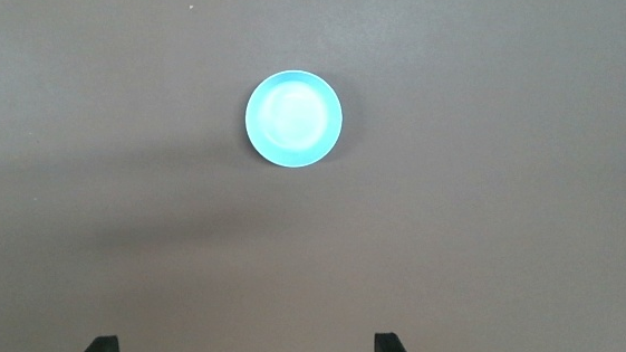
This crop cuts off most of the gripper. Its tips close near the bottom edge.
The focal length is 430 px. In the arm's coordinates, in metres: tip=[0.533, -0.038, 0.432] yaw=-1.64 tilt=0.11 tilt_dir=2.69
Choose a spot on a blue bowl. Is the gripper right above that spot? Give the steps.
Blue bowl: at (295, 121)
Where the gripper would land: (277, 161)
Offset right in the image: about 0.023 m
Offset up in the image: about 0.050 m
Image right, in the arm's axes = (cos(yaw), sin(yaw)) = (cos(-1.64), sin(-1.64)) = (-0.069, -0.998)
Image up, in the arm's axes = (-sin(yaw), cos(yaw)) = (0.998, -0.069)
Move = offset right * image right + offset up * image up = 0.023 * (-0.069, -0.998) + 0.050 * (0.998, -0.069) = (0.048, -0.026) m
Goal = tip + move = (0.533, -0.038) + (0.048, -0.026) = (0.581, -0.064) m
Length of the move = sqrt(0.048^2 + (-0.026)^2) = 0.055 m
Lined up (within 0.02 m)? 0.055 >= 0.02, so no
